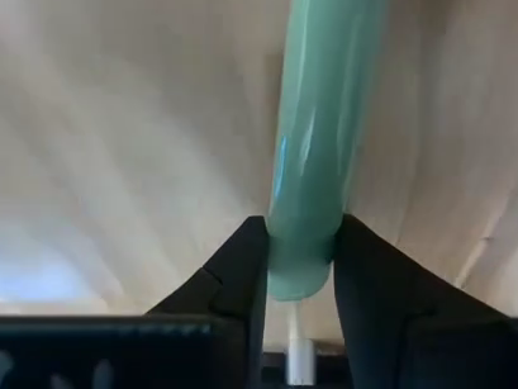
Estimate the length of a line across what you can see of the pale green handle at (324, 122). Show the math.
True size ≈ 1.5 cm
Opposite edges: (279, 117), (359, 127)
Apparent size = √((359 − 279)² + (127 − 117)²) = 81 px
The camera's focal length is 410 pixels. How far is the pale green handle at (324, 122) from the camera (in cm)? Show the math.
Depth = focal length × true size / apparent size = 410 × 1.5 / 81 = 7.6 cm
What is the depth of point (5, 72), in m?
0.08
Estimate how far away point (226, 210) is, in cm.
11.4
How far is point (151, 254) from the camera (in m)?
0.14
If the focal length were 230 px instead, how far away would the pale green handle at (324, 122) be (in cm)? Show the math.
Depth = focal length × true size / apparent size = 230 × 1.5 / 81 = 4.3 cm
